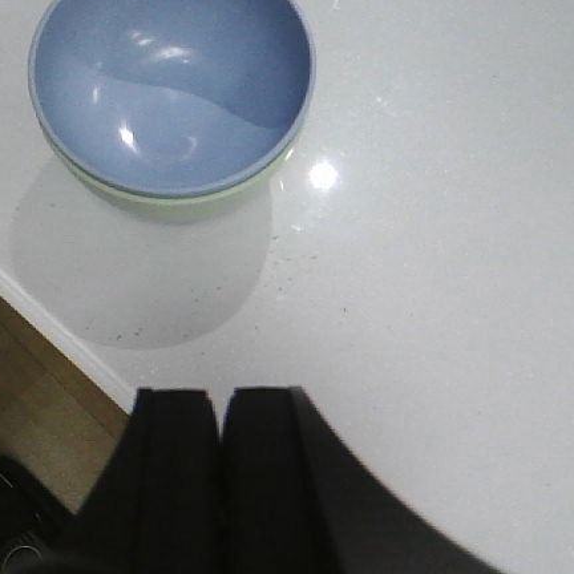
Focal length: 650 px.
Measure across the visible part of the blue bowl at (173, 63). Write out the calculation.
Real size ~ 13.2 cm
Edges: (29, 77), (312, 77)
Apparent size = 312 - 29 = 283 px
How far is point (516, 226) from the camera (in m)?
0.36
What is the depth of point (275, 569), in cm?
7.6
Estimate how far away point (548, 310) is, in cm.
33.8
